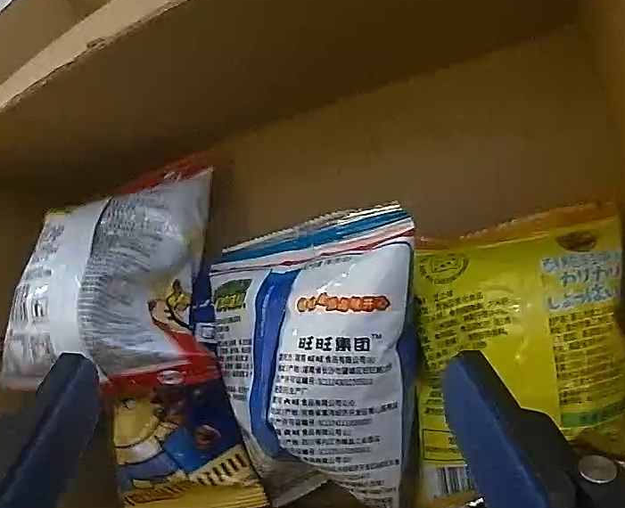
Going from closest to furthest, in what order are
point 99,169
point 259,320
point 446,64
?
point 259,320, point 446,64, point 99,169

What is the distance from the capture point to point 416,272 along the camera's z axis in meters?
0.18

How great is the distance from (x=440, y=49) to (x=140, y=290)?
15.0 cm

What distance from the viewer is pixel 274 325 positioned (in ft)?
0.59

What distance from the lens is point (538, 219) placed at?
18.4 centimetres

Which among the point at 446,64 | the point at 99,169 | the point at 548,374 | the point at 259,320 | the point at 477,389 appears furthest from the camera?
the point at 99,169

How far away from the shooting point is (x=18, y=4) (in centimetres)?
27.4

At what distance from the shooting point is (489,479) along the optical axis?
86mm

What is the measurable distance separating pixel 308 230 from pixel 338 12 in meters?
0.07

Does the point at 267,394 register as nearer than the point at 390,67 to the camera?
Yes

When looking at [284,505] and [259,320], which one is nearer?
[259,320]

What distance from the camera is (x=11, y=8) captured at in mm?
268

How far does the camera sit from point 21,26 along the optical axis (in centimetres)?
27.5

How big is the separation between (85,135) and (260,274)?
9.6 centimetres

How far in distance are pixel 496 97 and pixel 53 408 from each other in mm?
187

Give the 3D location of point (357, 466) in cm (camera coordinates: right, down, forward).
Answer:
(1.5, 6.8, 16.5)

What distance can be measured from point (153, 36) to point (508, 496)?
15.5 centimetres

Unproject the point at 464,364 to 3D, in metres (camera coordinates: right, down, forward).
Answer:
(0.030, 0.022, 0.104)

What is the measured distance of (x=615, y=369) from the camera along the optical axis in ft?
0.49

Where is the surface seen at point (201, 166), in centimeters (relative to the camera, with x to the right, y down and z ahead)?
(-4.6, -3.7, 22.4)

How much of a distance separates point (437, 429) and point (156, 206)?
13.8 centimetres

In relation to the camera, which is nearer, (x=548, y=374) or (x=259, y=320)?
(x=548, y=374)

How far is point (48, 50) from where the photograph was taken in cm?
18.7
